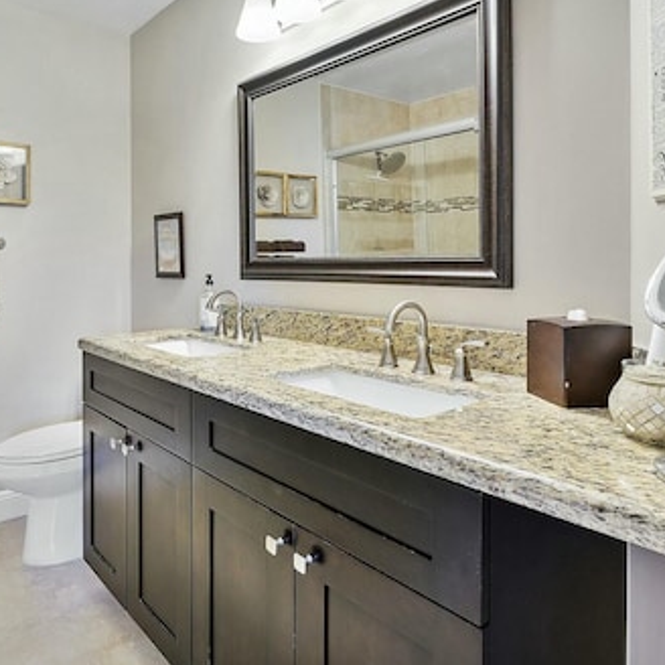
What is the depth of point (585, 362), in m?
1.069
